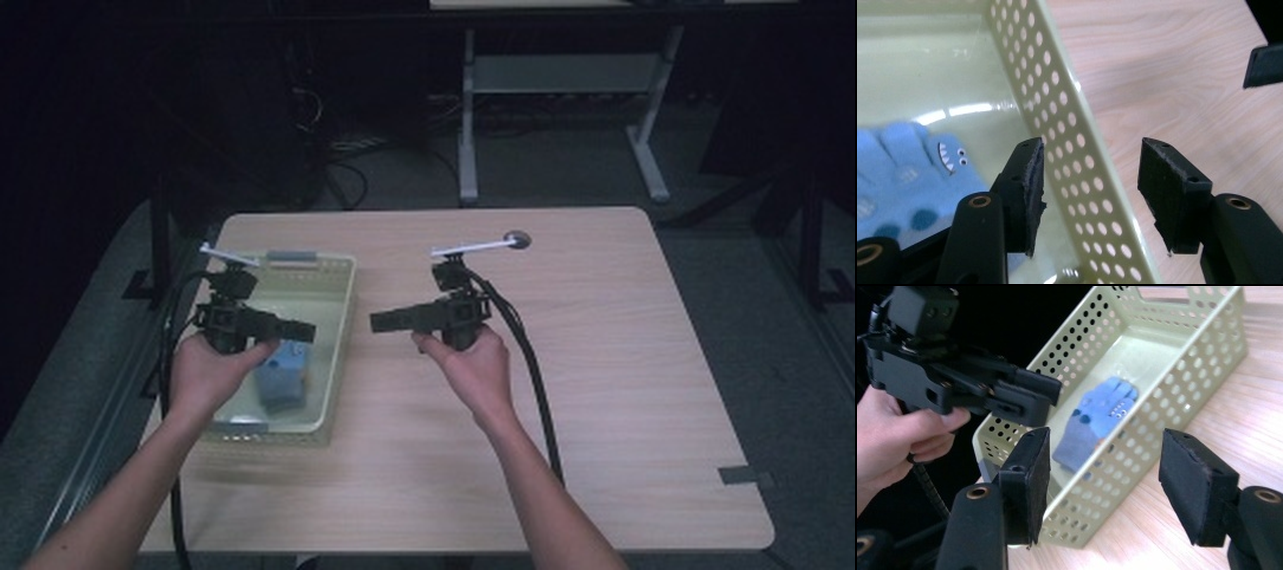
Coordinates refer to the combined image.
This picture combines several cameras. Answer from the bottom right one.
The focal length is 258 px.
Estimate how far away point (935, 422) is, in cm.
18.7
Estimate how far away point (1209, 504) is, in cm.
6.8
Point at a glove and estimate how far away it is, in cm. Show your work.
Position in the image: (1096, 424)
Opposite edges: (1057, 462), (1124, 381)
Size in the image = √((1124 − 1057)² + (462 − 381)²) = 105 px
Real size ≈ 13.4 cm
Depth = focal length × real size ÷ size in the image = 258 × 13.4 ÷ 105 = 32.9 cm
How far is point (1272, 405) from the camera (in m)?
0.219
